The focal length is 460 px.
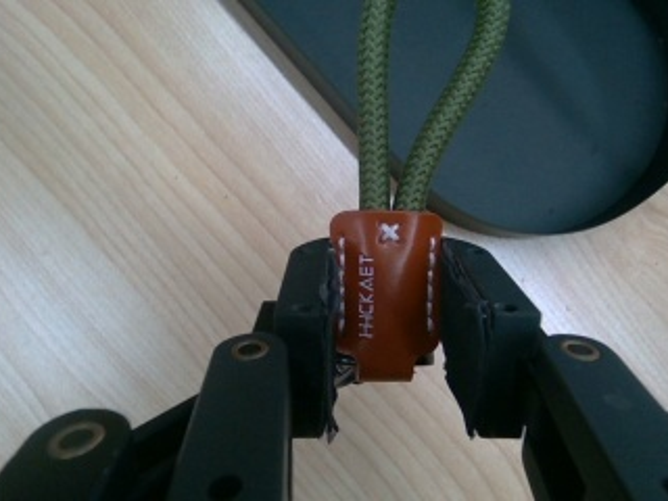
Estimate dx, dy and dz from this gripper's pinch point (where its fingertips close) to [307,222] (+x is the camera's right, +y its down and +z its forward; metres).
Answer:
(-0.024, -0.020, 0.104)

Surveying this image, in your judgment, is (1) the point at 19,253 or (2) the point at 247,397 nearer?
(2) the point at 247,397

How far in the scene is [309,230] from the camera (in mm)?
215

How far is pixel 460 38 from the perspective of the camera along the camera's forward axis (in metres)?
0.22

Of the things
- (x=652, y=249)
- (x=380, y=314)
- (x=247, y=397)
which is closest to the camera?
(x=247, y=397)

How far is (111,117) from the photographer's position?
0.728 ft

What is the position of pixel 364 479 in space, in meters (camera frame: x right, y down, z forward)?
(0.014, 0.105, 0.208)

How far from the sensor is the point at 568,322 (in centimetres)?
20.9

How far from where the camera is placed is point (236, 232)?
0.22 meters

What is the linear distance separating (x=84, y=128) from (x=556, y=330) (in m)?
0.24

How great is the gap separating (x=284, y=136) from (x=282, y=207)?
0.03 metres

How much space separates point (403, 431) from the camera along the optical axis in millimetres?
208

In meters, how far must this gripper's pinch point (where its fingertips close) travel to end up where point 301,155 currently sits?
0.12

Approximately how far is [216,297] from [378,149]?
0.462 ft

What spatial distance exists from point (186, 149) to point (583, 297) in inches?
7.92

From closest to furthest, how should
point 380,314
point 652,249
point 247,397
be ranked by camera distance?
1. point 247,397
2. point 380,314
3. point 652,249

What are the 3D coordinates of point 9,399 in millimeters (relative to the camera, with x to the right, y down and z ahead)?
(-151, 70, 215)

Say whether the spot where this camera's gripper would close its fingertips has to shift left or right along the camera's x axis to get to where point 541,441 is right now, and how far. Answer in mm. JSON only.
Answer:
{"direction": "right", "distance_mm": 20}

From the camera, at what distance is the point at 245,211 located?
21.7 centimetres

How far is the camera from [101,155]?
221 millimetres

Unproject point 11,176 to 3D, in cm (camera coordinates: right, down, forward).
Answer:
(-15.5, -3.6, 22.2)

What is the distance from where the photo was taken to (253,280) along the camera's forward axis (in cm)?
21.5

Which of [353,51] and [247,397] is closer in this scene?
[247,397]

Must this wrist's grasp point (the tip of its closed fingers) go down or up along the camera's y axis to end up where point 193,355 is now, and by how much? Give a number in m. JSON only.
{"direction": "down", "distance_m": 0.043}

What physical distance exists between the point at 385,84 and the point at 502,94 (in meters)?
0.14

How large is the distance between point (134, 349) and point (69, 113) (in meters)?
0.12
